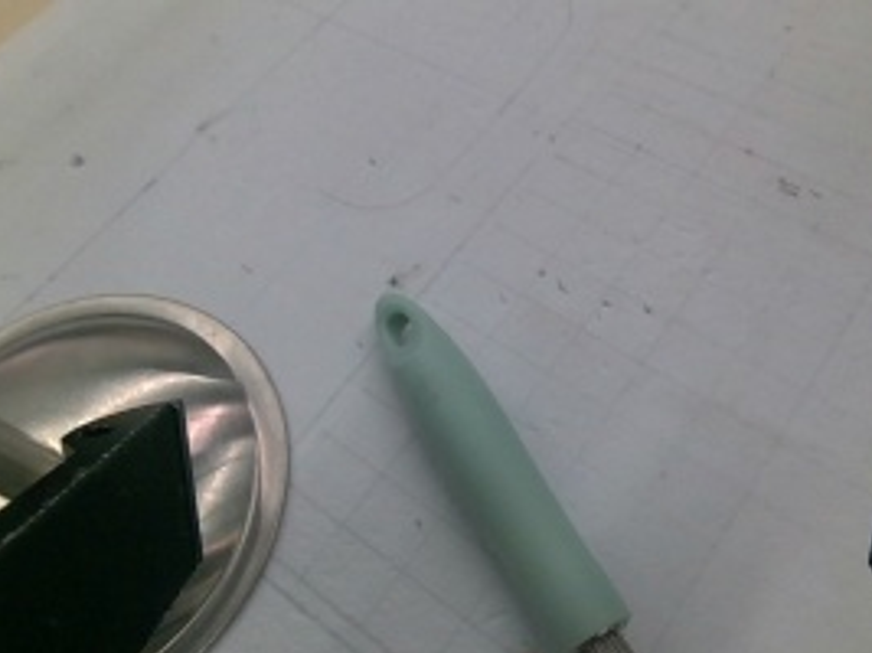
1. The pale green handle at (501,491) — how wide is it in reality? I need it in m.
0.024 meters
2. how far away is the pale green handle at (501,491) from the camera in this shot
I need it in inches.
7.5 inches
